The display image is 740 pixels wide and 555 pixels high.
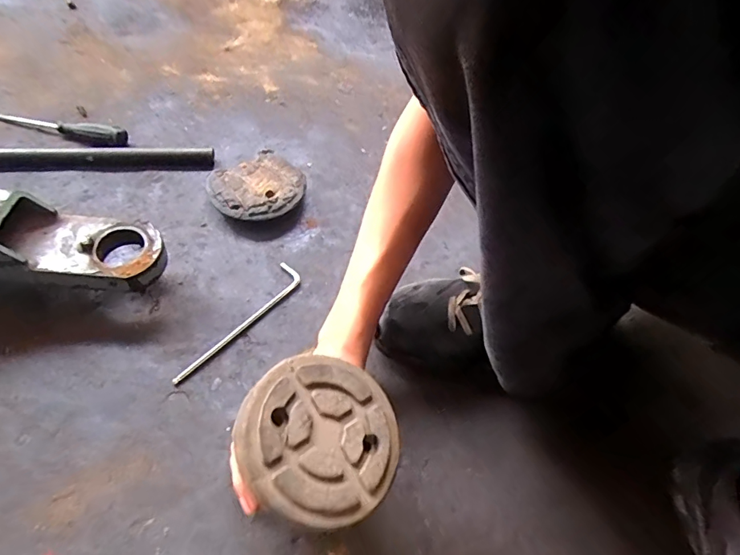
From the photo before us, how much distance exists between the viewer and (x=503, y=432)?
0.44m

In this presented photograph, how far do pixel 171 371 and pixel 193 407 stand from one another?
4.8cm

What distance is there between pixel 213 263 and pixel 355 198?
0.21m

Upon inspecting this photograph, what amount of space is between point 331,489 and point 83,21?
100.4 cm

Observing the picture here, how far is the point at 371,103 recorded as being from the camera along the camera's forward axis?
0.77m

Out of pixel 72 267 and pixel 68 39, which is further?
pixel 68 39

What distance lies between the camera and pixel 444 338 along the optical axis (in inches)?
18.22

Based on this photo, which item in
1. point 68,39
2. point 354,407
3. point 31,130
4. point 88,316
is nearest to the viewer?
point 354,407

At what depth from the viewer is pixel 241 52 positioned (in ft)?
2.79

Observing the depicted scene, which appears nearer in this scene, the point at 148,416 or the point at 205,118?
the point at 148,416

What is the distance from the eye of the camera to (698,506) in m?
0.40

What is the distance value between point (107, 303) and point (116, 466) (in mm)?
184

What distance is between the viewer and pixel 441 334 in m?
0.46

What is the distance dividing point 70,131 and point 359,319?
1.883ft

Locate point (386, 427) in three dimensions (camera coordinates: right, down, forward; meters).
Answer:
(0.011, 0.108, 0.326)

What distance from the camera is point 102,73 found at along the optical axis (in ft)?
2.48

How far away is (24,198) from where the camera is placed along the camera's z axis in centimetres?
43.9

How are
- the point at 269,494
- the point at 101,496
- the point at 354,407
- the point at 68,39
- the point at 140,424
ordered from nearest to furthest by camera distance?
the point at 269,494 < the point at 354,407 < the point at 101,496 < the point at 140,424 < the point at 68,39

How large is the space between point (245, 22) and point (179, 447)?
2.795ft

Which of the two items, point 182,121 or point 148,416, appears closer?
point 148,416

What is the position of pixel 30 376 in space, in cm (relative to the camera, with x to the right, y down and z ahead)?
(-34.6, 10.2, 42.4)

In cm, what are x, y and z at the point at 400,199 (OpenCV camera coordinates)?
(2.5, -6.8, 39.9)

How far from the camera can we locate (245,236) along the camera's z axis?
0.57 meters
